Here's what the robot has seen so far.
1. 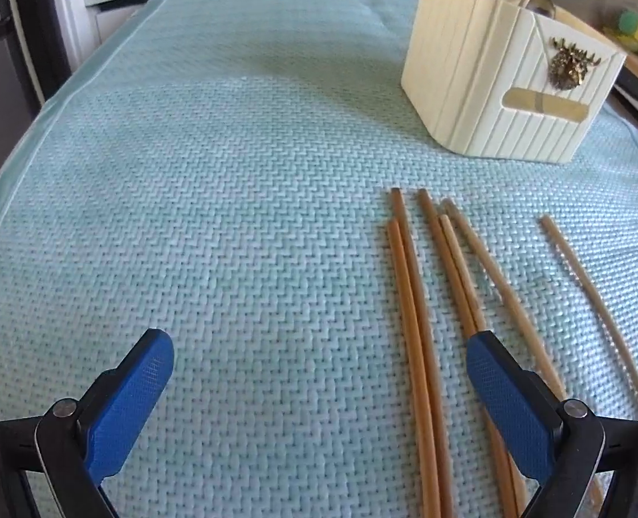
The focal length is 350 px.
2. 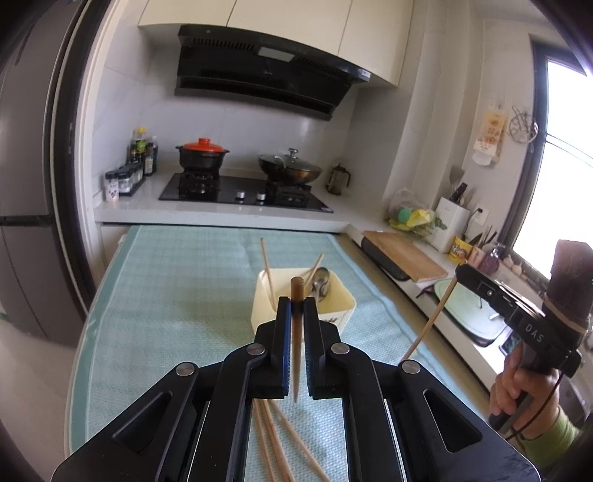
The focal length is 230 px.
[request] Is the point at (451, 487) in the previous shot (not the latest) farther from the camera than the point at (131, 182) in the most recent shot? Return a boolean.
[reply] False
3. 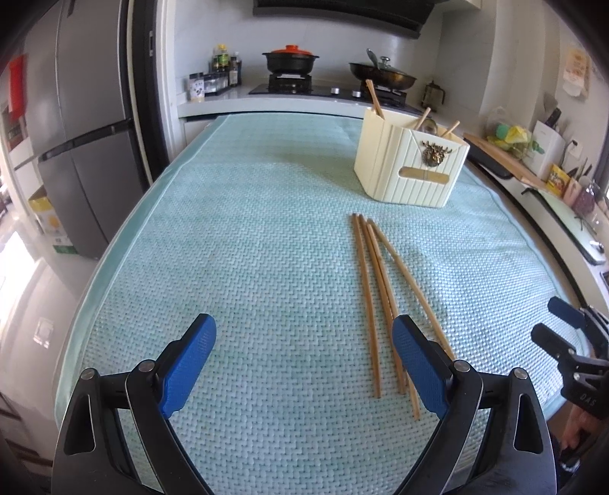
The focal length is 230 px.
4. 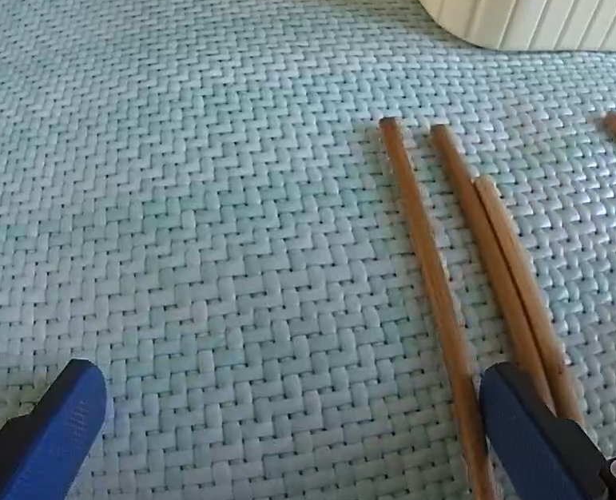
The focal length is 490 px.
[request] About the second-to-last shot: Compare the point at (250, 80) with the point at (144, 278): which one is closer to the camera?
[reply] The point at (144, 278).
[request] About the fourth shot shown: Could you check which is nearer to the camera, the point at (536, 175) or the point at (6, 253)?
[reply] The point at (6, 253).
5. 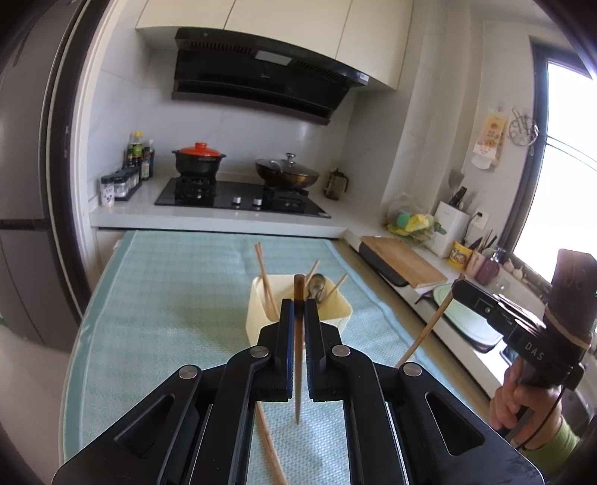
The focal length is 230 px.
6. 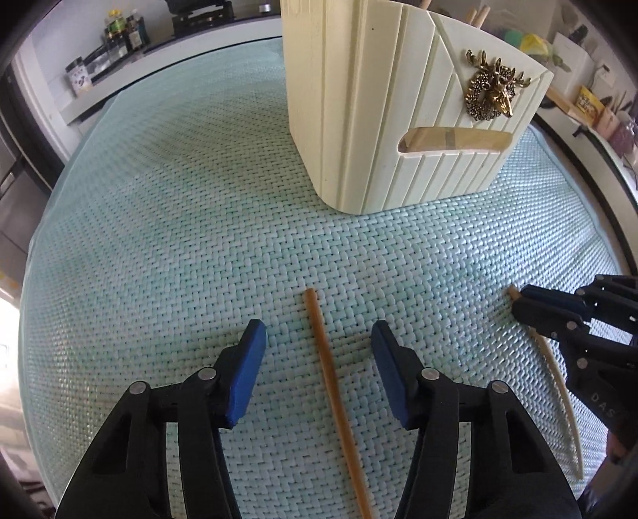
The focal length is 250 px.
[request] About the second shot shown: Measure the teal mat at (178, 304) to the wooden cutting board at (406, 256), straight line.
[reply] 719 mm.
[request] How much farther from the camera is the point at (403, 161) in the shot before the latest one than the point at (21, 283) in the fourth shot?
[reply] 871 mm.
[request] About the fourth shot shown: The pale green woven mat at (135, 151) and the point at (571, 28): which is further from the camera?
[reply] The point at (571, 28).
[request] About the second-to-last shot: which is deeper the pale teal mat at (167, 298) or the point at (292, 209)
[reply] The point at (292, 209).
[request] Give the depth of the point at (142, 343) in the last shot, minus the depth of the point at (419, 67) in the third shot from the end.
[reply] -58 mm.
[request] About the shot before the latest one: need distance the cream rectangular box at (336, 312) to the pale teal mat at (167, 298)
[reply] 368 mm.
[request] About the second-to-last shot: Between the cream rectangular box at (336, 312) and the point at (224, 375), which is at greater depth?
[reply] The cream rectangular box at (336, 312).
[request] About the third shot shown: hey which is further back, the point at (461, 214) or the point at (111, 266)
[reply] The point at (461, 214).
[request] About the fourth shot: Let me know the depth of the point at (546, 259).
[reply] 135 mm.
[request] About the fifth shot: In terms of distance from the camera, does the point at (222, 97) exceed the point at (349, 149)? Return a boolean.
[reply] False
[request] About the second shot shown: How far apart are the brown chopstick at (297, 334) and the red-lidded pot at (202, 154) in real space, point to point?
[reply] 913 mm.
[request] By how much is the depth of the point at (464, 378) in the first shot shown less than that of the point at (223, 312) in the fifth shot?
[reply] 325 mm.
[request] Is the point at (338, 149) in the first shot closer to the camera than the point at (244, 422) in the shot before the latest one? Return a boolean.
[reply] False
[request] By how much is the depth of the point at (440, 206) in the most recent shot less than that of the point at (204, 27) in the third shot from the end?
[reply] 25 mm.
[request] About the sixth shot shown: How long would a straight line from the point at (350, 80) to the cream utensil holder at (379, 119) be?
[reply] 21 mm.
